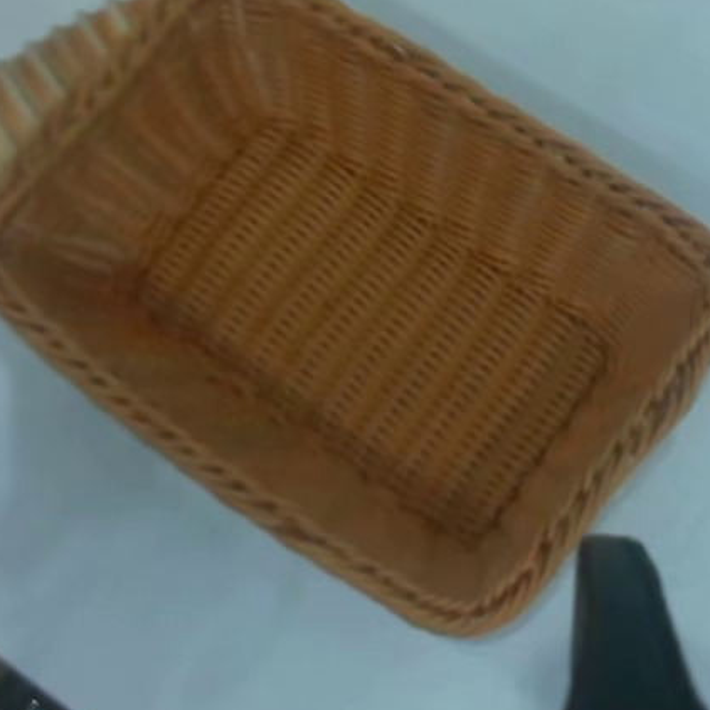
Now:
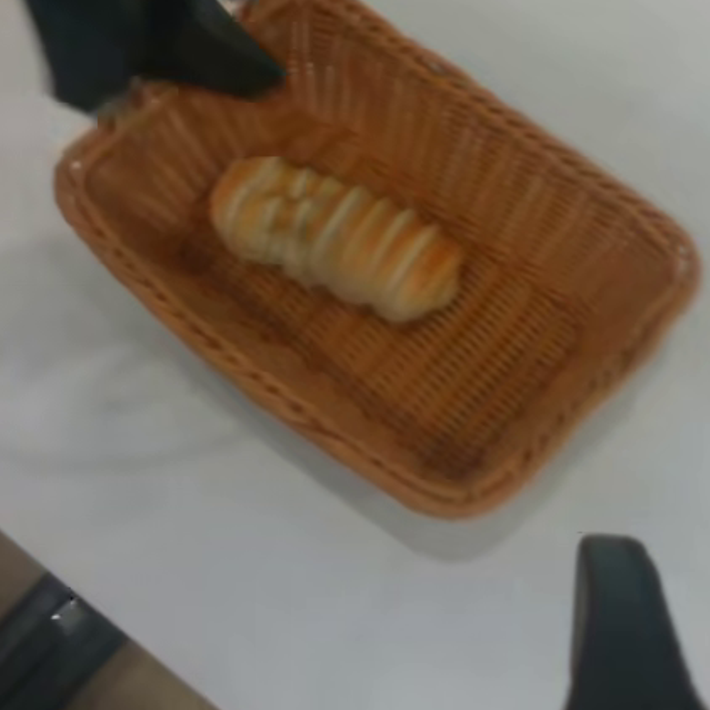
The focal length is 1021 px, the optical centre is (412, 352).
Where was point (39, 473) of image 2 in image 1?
out of view
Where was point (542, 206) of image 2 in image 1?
[546, 209]
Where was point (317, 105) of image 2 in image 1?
[272, 99]
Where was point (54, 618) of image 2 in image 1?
hidden
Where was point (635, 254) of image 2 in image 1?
[662, 267]
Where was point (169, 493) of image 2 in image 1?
[145, 584]
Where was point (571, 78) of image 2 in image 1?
[574, 27]
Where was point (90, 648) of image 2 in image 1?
hidden
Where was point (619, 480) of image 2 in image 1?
[664, 525]
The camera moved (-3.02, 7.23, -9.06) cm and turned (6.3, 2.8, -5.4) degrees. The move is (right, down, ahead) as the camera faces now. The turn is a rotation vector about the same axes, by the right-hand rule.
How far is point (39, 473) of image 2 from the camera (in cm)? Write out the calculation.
In image 1: out of view, so can't triangulate
Depth by eye ≈ 56.1 cm
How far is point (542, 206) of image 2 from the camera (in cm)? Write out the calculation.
In image 1: (546, 209)
Lens distortion: small
Corrected for the turn = (546, 209) rotated by (-6.3, -2.8, 5.4) degrees = (502, 333)
Disparity in y = 333 - 206 = 127 px
Pixels from centre = 333 - 352 = -19 px
Depth = (focal length × move down - pixels from centre × move ahead) / disparity = (1021 × 7.23 - (-19) × (-9.06)) / 127 = (7381.83 - 172.14) / 127 = 7209.69 / 127 = 56.8 cm
